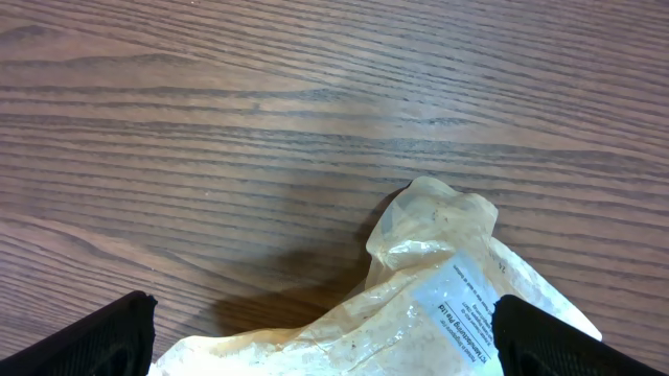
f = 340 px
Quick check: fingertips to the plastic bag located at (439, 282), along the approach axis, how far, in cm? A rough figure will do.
5 cm

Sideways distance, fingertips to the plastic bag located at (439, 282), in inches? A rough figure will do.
2 in right

